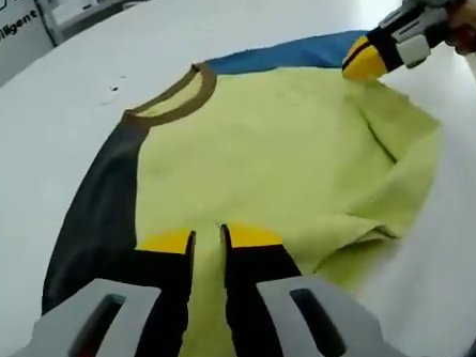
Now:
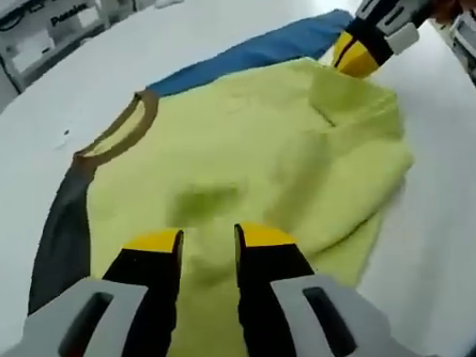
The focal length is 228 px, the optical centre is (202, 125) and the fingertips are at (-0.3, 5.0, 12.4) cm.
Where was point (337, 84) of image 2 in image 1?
[384, 98]
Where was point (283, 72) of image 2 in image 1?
[338, 77]
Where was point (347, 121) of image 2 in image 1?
[387, 133]
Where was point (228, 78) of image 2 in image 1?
[285, 71]
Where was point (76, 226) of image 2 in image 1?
[125, 181]
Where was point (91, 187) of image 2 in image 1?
[143, 145]
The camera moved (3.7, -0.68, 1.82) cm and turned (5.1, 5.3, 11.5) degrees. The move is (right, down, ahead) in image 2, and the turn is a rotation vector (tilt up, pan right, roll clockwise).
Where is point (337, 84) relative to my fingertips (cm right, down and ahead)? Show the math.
Same point in image 1: (384, 98)
Lens distortion: too large to triangulate
Depth ~ 19.5 cm
Right of the camera ~ 13.4 cm
Down from the camera ~ -4.0 cm
Offset = (right, down, depth) - fingertips = (13.4, -4.0, 19.5) - (-0.3, 5.0, 12.4) = (13.7, -9.0, 7.1) cm
Would the fingertips close on that exact spot? no
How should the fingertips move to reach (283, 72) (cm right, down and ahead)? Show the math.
Same point in image 1: (338, 77)
Lens distortion: too large to triangulate
Depth ~ 26.9 cm
Right of the camera ~ 10.3 cm
Down from the camera ~ -6.7 cm
Offset = (right, down, depth) - fingertips = (10.3, -6.7, 26.9) - (-0.3, 5.0, 12.4) = (10.6, -11.7, 14.5) cm
Would the fingertips close on that exact spot? no
